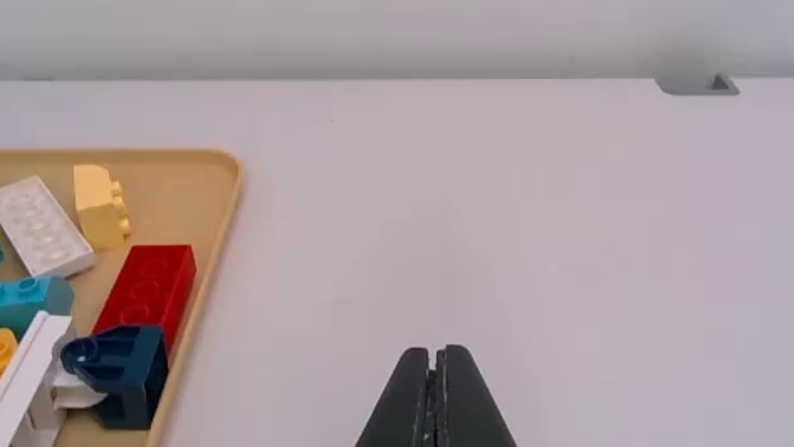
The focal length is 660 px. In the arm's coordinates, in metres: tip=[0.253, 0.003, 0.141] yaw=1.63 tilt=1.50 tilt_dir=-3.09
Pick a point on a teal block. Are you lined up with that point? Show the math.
Teal block: at (7, 303)
Where the gripper would land if lowered straight down: below the image
Offset right in the image ≈ -0.199 m
Offset up in the image ≈ 0.164 m
Image right, in the arm's axes = (cos(yaw), sin(yaw)) = (cos(1.63), sin(1.63)) = (-0.059, 0.998)
Image up, in the arm's axes = (-sin(yaw), cos(yaw)) = (-0.998, -0.059)
Move = offset right × image right + offset up × image up = -0.199 × (-0.059, 0.998) + 0.164 × (-0.998, -0.059) = (-0.152, -0.208) m
New position = tip + move = (0.253, 0.003) + (-0.152, -0.208) = (0.101, -0.205) m
Length of the move = √((-0.152)² + (-0.208)²) = 0.258 m
Lined up (within 0.02 m)? 0.258 ≥ 0.02, so no
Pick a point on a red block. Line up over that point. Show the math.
Red block: at (150, 294)
Where the gripper would land if lowered straight down: below the image
Offset right in the image ≈ -0.139 m
Offset up in the image ≈ 0.180 m
Image right, in the arm's axes = (cos(yaw), sin(yaw)) = (cos(1.63), sin(1.63)) = (-0.059, 0.998)
Image up, in the arm's axes = (-sin(yaw), cos(yaw)) = (-0.998, -0.059)
Move = offset right × image right + offset up × image up = -0.139 × (-0.059, 0.998) + 0.180 × (-0.998, -0.059) = (-0.171, -0.149) m
New position = tip + move = (0.253, 0.003) + (-0.171, -0.149) = (0.082, -0.146) m
Length of the move = √((-0.171)² + (-0.149)²) = 0.227 m
Lined up already (within 0.02 m)? 0.227 ≥ 0.02, so no
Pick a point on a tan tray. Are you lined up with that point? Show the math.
Tan tray: at (180, 190)
Where the gripper would land if lowered straight down: below the image
Offset right in the image ≈ -0.160 m
Offset up in the image ≈ 0.288 m
Image right, in the arm's axes = (cos(yaw), sin(yaw)) = (cos(1.63), sin(1.63)) = (-0.059, 0.998)
Image up, in the arm's axes = (-sin(yaw), cos(yaw)) = (-0.998, -0.059)
Move = offset right × image right + offset up × image up = -0.160 × (-0.059, 0.998) + 0.288 × (-0.998, -0.059) = (-0.278, -0.177) m
New position = tip + move = (0.253, 0.003) + (-0.278, -0.177) = (-0.025, -0.174) m
Length of the move = √((-0.278)² + (-0.177)²) = 0.330 m
Lined up (within 0.02 m)? 0.330 ≥ 0.02, so no
